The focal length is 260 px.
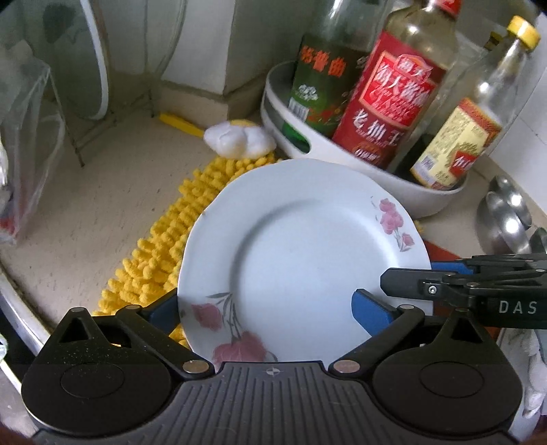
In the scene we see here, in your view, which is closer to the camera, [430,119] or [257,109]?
[430,119]

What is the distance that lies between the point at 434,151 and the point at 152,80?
12.83 inches

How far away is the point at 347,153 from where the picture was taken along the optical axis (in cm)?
20.7

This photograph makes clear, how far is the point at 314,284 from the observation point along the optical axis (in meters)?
0.149

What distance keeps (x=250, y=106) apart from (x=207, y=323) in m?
0.271

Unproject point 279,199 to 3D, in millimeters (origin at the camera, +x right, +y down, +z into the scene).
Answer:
(3, -20, 148)

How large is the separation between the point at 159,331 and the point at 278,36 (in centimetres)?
36.7

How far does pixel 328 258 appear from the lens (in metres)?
0.154

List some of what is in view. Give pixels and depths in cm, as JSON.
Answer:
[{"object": "red-labelled bottle", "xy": [393, 96], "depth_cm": 15.4}, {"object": "yellow chenille mat", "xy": [178, 236], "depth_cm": 18.0}]

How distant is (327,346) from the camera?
0.450 ft

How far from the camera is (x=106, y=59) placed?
0.427 feet

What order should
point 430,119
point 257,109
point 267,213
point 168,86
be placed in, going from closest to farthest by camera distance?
point 267,213 → point 430,119 → point 168,86 → point 257,109

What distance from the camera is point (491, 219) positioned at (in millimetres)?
234

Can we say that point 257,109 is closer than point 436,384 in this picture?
No

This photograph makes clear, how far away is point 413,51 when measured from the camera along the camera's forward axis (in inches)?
4.76

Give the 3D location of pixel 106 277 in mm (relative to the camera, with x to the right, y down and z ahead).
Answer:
(-131, 35, 166)

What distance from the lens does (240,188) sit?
0.140 m

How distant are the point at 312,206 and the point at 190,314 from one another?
9.4 centimetres
